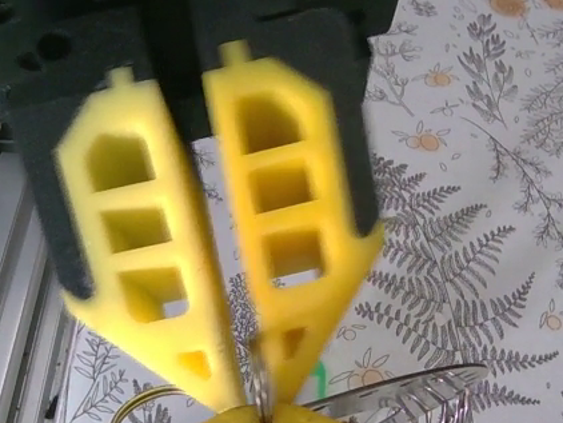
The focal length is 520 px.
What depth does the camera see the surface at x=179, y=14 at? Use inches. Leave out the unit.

4.0

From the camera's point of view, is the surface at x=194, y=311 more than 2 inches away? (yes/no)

Yes.

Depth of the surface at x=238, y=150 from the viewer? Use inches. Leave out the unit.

3.6

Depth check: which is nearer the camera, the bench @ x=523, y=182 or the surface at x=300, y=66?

surface at x=300, y=66

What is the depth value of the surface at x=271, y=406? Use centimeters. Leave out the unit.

8.7

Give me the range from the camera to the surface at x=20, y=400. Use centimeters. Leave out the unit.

23.8

